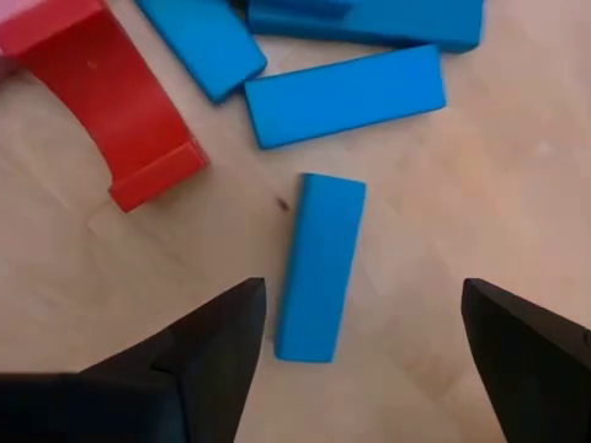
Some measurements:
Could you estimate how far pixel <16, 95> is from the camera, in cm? roughly 14.5 centimeters
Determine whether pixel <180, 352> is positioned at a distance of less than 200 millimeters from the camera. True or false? true
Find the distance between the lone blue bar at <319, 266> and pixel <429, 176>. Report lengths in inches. roughly 2.5 inches
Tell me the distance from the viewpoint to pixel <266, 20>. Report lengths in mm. roughly 138 millimeters
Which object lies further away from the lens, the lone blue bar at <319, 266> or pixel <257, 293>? the lone blue bar at <319, 266>
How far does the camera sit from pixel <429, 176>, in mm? roughly 172 millimeters
